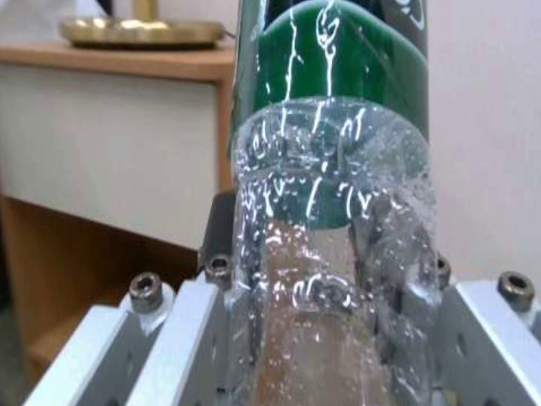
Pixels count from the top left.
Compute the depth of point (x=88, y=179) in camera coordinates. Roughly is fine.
46 cm

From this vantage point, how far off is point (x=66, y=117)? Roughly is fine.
45 cm

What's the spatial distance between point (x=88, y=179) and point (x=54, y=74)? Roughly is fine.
10 cm

